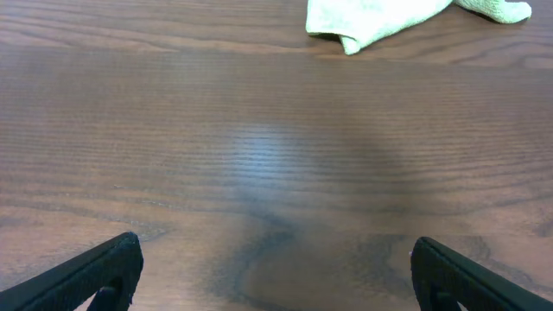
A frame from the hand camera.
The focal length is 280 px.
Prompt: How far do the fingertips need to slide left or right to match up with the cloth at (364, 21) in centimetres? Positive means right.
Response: +9.1

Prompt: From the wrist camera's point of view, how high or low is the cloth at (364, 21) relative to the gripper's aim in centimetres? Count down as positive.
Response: -7.7

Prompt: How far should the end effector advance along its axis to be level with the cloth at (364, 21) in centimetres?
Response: 24.5

